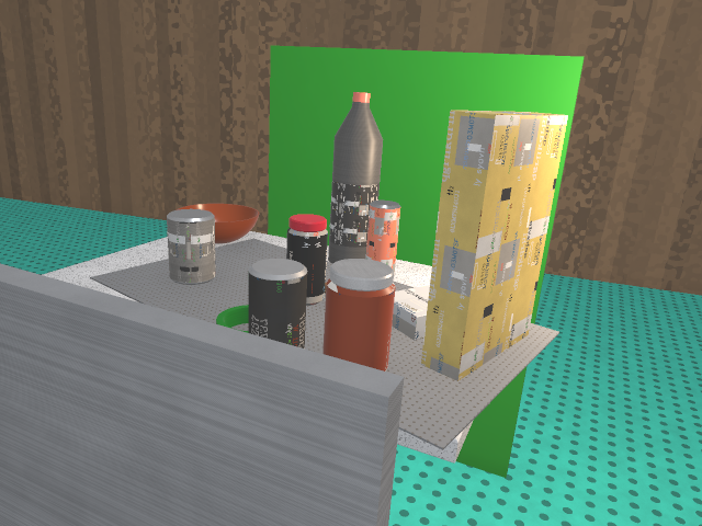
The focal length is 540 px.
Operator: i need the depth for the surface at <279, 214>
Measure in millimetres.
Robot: 1471 mm.
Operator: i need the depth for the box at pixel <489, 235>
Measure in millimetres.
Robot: 593 mm.
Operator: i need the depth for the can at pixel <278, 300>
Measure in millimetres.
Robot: 585 mm.
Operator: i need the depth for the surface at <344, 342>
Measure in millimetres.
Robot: 597 mm.
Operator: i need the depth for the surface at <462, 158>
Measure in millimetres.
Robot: 569 mm.
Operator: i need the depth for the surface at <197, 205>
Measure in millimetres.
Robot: 1164 mm.
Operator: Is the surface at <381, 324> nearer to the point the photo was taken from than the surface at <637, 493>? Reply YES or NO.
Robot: YES.
